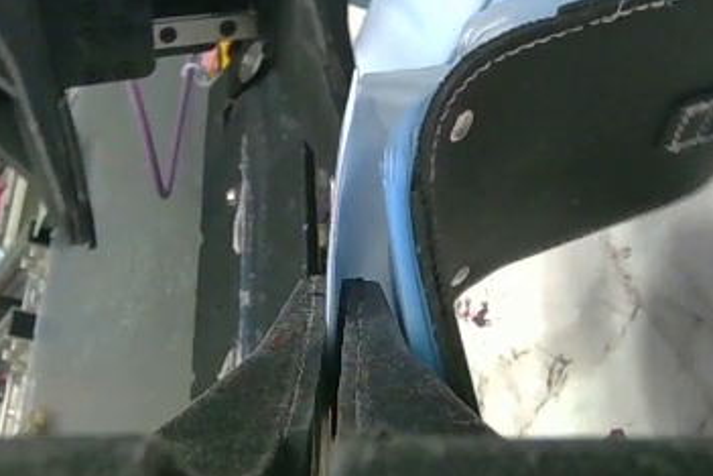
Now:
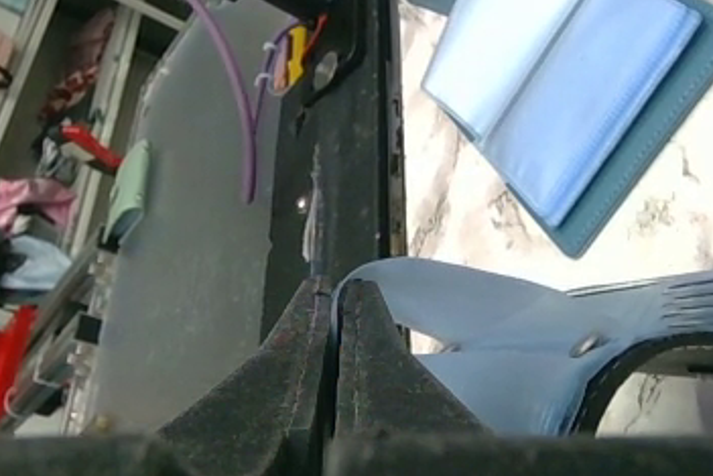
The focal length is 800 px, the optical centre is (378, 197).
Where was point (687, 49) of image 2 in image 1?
hidden
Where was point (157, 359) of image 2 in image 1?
[93, 353]
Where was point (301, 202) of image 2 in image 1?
[230, 194]
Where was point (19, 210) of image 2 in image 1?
out of view
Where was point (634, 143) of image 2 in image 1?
hidden
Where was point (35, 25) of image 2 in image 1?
out of view
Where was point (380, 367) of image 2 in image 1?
on the gripper
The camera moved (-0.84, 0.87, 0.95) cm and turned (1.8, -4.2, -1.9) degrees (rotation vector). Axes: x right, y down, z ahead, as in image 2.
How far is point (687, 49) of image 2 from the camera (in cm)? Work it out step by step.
Match in image 1: hidden, so can't triangulate
Estimated depth ≈ 28.6 cm
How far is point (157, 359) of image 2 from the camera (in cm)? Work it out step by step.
Match in image 1: (93, 353)
Lens distortion: small
Without the rotation = (93, 353) rotated by (-1.8, 4.2, 1.9) degrees = (151, 367)
Shift in y = 367 - 359 = 8 px, too small to triangulate
Estimated depth ≈ 67.5 cm
